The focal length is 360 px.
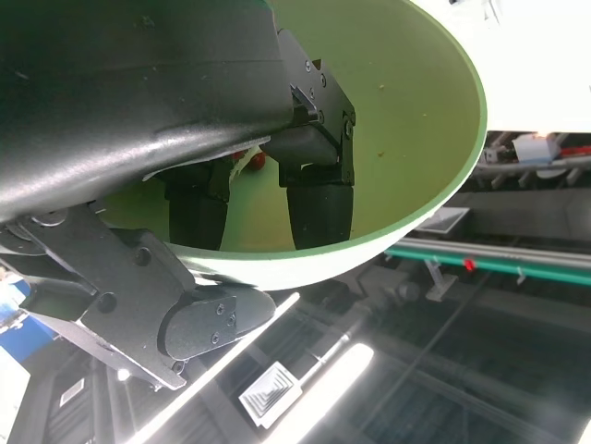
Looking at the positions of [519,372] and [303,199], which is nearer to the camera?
[303,199]

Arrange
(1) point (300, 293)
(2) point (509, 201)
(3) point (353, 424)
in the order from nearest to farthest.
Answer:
(3) point (353, 424) < (2) point (509, 201) < (1) point (300, 293)

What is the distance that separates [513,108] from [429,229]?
228.6cm

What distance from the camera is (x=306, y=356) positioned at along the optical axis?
3931 millimetres

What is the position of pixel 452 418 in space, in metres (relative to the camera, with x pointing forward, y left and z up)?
(2.789, -1.182, -1.529)

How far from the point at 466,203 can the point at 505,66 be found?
325.8 cm

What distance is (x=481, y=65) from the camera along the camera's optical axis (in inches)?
43.72

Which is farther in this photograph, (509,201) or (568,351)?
(509,201)

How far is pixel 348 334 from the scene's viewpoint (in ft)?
12.613

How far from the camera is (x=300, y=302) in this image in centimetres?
455.6

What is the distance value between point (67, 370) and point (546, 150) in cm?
635.7

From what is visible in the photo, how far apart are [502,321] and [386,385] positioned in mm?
1180

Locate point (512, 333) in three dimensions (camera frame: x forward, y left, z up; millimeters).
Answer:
(3046, -1803, -942)

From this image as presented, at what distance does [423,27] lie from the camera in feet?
0.610

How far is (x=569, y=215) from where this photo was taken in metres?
3.386

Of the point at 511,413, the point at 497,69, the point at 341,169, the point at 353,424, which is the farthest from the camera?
the point at 353,424

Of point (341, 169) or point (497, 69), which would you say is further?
point (497, 69)

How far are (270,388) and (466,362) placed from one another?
5.943 feet

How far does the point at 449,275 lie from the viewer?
12.385 feet

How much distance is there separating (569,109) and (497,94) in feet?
1.205

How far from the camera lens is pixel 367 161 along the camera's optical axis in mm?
210

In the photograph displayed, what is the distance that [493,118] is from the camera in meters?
2.031

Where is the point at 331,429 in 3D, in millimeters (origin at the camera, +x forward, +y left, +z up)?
(3194, -259, -1844)
